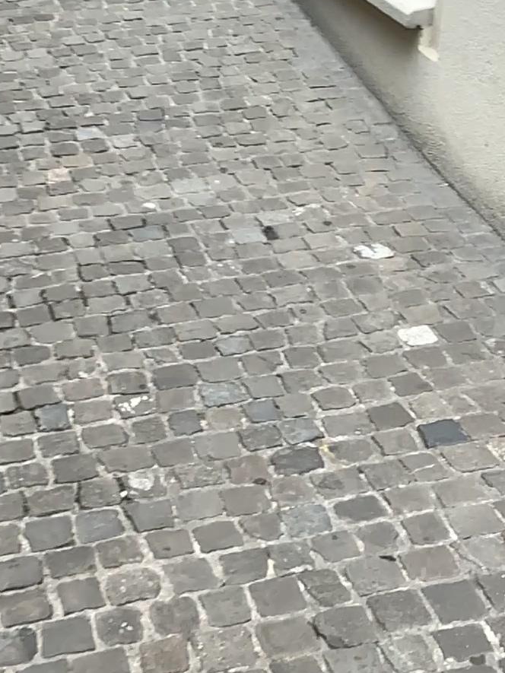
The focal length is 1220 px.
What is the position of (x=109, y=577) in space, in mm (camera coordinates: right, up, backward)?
(-268, -453, -2262)

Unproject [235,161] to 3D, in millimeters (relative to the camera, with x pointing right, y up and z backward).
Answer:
(-58, 579, -4038)

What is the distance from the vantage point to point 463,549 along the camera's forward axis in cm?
232

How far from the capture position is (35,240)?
3541 mm

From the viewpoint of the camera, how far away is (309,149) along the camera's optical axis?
4135 mm

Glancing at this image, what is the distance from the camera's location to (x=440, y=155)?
3.97 metres

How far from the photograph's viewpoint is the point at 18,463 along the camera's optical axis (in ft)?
8.48

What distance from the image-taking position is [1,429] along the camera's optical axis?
2698mm

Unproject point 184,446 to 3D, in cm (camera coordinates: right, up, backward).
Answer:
(-15, -24, -263)

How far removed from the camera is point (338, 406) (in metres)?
2.76

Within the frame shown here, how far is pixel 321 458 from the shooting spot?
8.49ft

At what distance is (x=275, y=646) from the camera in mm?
2108
